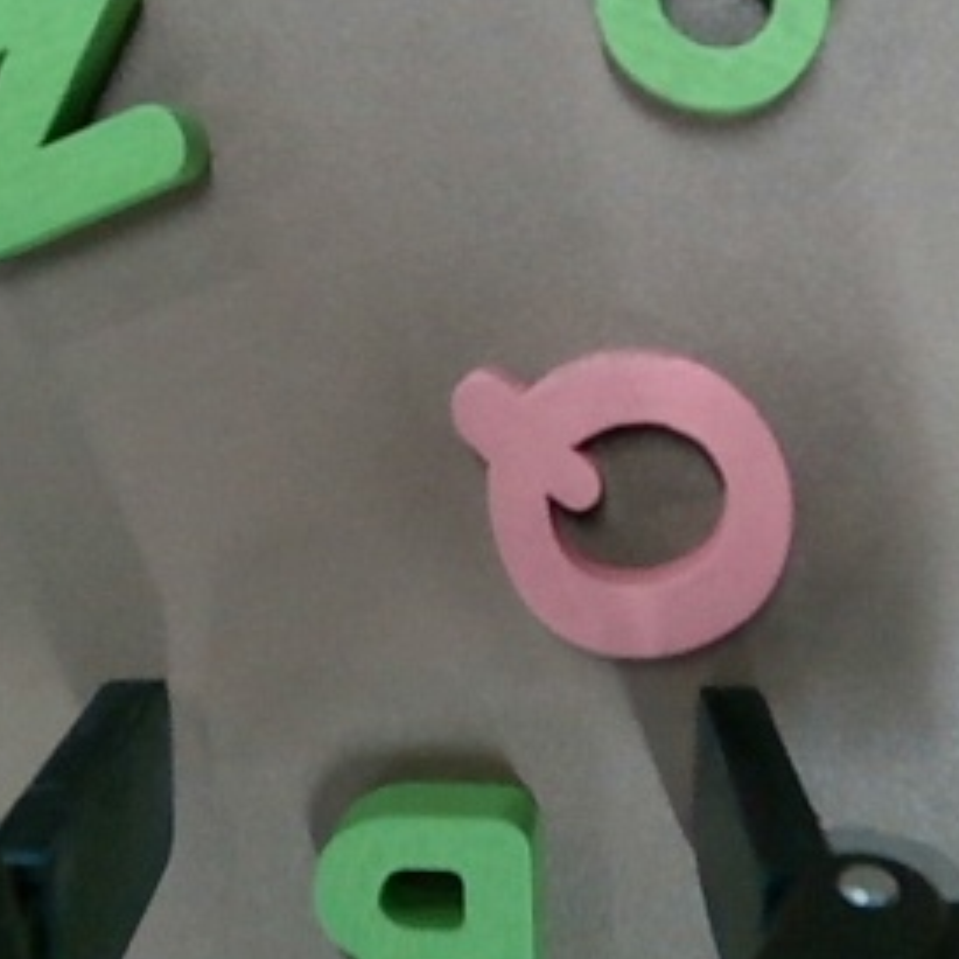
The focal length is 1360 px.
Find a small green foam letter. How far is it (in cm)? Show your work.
Pixel: (428, 873)
Endpoints: (327, 932), (537, 932)
Apparent size = 537 - 327 = 210 px
Physical size ~ 2.4 cm
Distance from the camera = focal length * physical size / apparent size = 1360 * 2.4 / 210 = 15.5 cm
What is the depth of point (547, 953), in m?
0.158
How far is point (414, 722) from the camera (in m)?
0.158
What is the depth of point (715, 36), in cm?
14.7
